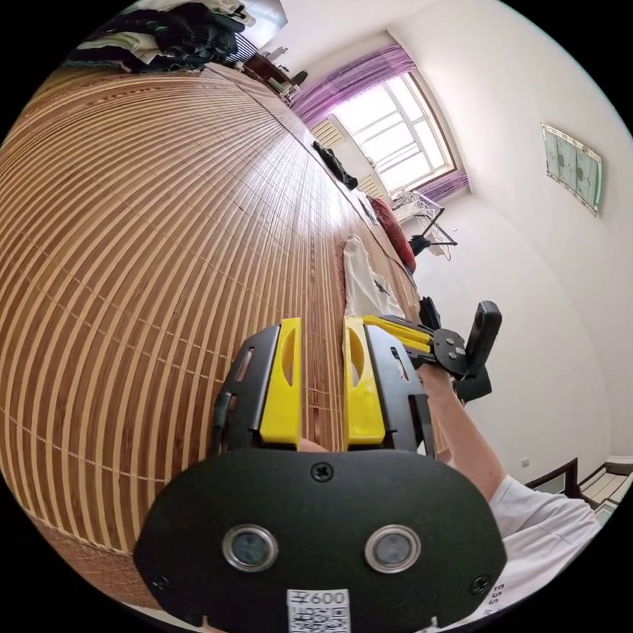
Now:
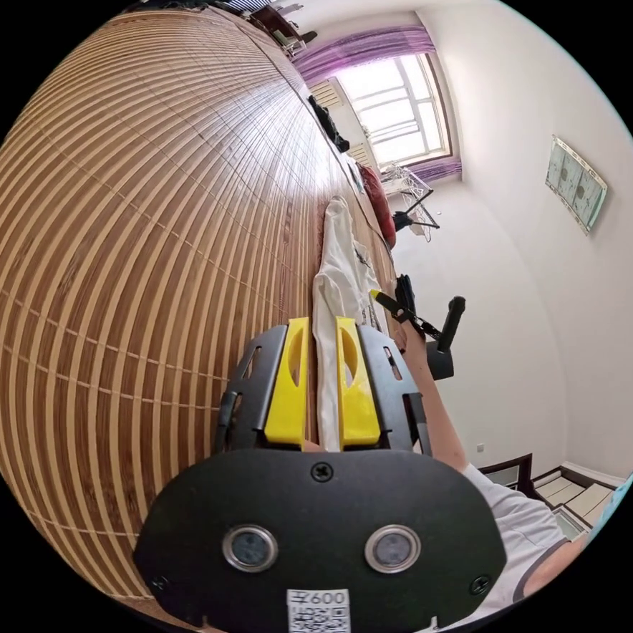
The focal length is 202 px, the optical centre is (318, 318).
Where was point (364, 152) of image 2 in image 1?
[373, 183]
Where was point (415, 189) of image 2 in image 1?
[427, 210]
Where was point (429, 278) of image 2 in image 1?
[457, 298]
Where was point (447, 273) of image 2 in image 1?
[472, 289]
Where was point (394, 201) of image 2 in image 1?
[410, 226]
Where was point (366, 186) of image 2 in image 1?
[379, 217]
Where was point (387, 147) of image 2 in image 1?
[394, 174]
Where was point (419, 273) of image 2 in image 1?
[445, 295]
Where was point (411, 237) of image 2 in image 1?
[431, 258]
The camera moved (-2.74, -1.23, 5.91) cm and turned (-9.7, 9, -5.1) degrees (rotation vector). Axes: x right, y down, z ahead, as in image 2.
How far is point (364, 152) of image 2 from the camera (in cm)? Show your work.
Same point in image 1: (373, 183)
Lens distortion: too large to triangulate
Estimated depth ≈ 334.1 cm
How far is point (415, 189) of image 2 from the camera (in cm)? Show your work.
Same point in image 1: (427, 210)
Lens distortion: too large to triangulate
Estimated depth ≈ 277.1 cm
